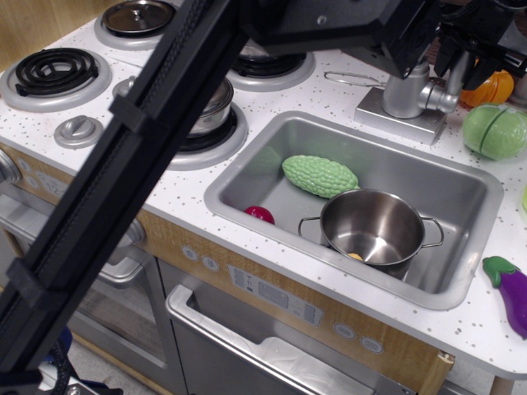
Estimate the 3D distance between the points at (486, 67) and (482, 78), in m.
0.01
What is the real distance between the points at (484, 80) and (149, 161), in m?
0.41
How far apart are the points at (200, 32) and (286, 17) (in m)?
0.03
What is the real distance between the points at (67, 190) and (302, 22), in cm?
10.8
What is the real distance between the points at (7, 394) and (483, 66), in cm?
45.9
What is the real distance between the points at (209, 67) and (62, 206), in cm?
7.6
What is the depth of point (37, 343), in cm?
19.4
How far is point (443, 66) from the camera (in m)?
0.50
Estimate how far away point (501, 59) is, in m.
0.46
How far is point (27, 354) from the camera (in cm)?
19.3
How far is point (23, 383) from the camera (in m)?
0.20
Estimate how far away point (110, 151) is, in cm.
18.4
